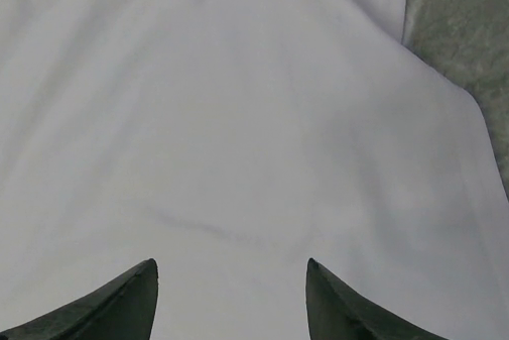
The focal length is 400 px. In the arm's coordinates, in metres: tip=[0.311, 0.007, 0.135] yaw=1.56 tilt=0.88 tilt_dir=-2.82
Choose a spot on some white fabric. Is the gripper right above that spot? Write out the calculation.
White fabric: at (230, 132)
Going straight down, the gripper lands at: (306, 240)
Offset right in the picture ≈ -0.055 m
Offset up in the picture ≈ 0.074 m
Picture right, in the arm's axes = (cos(yaw), sin(yaw)) = (cos(1.56), sin(1.56)) = (0.011, 1.000)
Picture up, in the arm's axes = (-sin(yaw), cos(yaw)) = (-1.000, 0.011)
Move = offset right * picture right + offset up * picture up = -0.055 * (0.011, 1.000) + 0.074 * (-1.000, 0.011) = (-0.075, -0.054) m
Target = tip + move = (0.311, 0.007) + (-0.075, -0.054) = (0.236, -0.047) m
Length of the move = sqrt((-0.075)^2 + (-0.054)^2) = 0.092 m
Lined up (within 0.02 m)? 0.092 >= 0.02, so no
